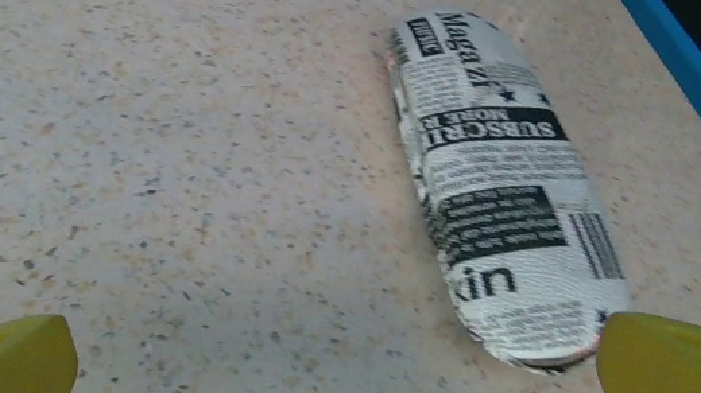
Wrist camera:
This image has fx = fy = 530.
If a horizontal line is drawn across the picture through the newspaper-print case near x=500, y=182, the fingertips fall below it.
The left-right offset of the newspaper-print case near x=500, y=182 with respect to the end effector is 0.059 meters right.
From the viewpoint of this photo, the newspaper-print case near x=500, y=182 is 0.183 meters away.
